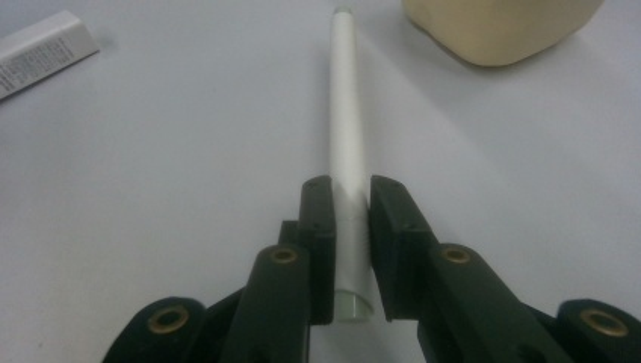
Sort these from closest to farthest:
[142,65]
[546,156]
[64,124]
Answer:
[546,156]
[64,124]
[142,65]

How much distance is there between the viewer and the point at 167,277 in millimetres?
123

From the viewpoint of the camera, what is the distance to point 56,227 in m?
0.136

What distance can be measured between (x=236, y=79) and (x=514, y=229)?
152 mm

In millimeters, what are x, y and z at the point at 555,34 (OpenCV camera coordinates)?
(116, -73, 160)

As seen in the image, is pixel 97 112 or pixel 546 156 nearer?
pixel 546 156

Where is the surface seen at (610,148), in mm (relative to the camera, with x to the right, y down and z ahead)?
(129, -15, 145)

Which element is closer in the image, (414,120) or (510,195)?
(510,195)

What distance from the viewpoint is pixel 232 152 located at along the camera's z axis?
0.502 ft

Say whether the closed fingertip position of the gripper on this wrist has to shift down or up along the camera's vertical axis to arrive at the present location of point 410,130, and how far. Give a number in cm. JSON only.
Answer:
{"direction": "up", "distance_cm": 3.1}

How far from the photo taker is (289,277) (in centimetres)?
6.0

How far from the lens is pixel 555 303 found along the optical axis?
11.2cm

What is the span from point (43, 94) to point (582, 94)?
11.24 inches

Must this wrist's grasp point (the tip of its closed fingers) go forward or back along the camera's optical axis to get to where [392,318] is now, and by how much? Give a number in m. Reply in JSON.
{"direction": "back", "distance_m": 0.038}

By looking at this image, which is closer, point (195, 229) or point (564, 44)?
point (195, 229)

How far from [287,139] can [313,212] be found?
0.271 ft

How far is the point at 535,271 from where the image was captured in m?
0.118

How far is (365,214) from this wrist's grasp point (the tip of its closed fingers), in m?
0.020

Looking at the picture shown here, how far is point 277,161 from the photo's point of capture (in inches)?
5.87

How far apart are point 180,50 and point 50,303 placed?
0.146 m

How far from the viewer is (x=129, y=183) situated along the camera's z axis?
0.146 meters

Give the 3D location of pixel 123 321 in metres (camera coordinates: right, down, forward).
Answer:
(-0.069, 0.049, 0.115)

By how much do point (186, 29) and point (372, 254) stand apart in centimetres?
19.6

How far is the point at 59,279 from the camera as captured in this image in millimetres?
124

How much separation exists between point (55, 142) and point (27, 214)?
40mm

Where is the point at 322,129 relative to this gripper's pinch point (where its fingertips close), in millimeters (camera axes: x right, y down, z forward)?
(-7, -32, 46)

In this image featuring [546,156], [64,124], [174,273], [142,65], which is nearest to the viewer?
[174,273]
